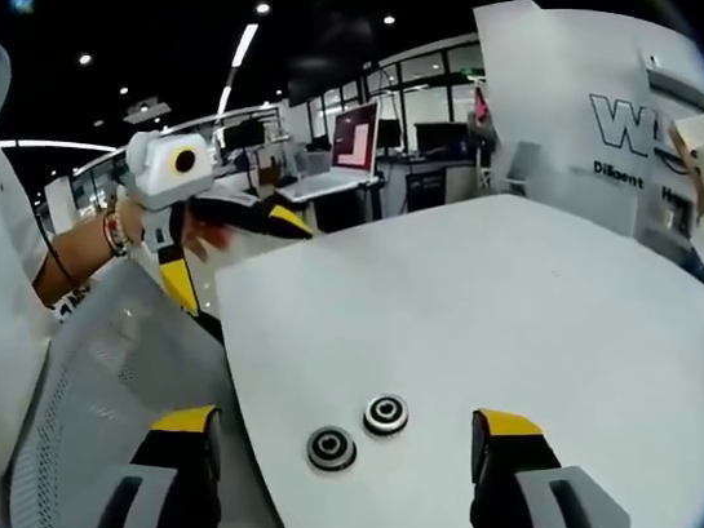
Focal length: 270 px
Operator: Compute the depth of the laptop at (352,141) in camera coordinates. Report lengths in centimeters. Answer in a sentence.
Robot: It's about 85.1 centimeters away.
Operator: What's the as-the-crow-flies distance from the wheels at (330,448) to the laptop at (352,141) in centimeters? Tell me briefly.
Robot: About 86.9 centimeters.
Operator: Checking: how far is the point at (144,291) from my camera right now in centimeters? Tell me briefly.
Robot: 27.3 centimeters or so.
